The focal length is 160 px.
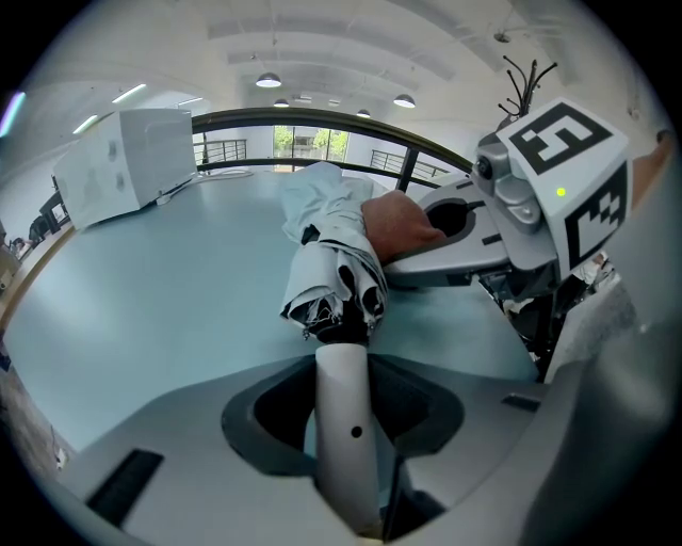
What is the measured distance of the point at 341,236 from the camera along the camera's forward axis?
0.110 metres

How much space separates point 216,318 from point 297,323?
8.4cm

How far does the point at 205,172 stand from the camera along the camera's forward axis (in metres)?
0.545

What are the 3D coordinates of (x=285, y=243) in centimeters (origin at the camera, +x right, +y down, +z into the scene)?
(-7.4, -4.2, 20.9)

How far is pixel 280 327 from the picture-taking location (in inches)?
4.87

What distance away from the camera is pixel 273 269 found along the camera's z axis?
0.561 feet

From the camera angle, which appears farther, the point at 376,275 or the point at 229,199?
the point at 229,199

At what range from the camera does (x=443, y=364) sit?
0.114 metres

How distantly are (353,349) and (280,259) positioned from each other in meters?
0.138

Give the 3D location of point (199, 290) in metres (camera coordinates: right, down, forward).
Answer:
(-0.143, 0.016, 0.134)

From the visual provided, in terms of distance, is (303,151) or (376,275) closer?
(376,275)

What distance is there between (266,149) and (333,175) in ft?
20.133

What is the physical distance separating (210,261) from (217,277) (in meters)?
0.035

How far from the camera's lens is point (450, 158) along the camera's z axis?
2.235ft

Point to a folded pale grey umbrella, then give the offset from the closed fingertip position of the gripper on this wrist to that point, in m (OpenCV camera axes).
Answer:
(330, 252), offset (-0.014, -0.069, -0.003)

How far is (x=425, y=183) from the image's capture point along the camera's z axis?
0.839 metres

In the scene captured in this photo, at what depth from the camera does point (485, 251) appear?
0.272 ft

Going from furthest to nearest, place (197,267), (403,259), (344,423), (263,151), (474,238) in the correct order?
1. (263,151)
2. (197,267)
3. (403,259)
4. (474,238)
5. (344,423)
